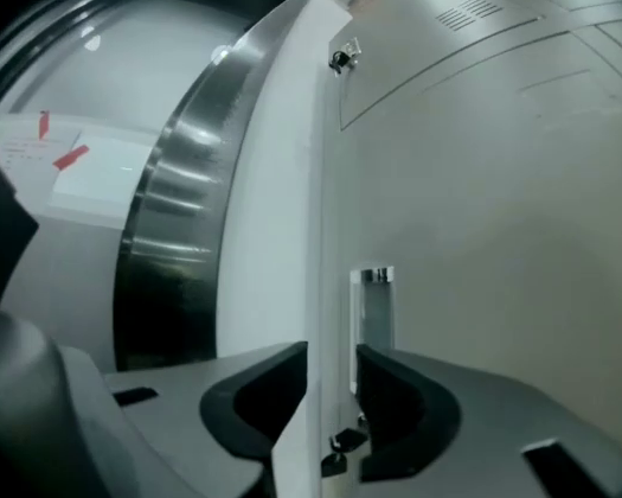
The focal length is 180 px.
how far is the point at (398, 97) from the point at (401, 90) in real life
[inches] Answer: 0.4
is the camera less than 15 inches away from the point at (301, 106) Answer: Yes.
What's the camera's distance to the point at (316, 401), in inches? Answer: 6.5
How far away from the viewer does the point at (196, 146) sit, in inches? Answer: 6.0
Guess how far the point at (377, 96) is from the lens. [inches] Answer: 6.1
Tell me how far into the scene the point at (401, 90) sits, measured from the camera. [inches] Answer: 5.1
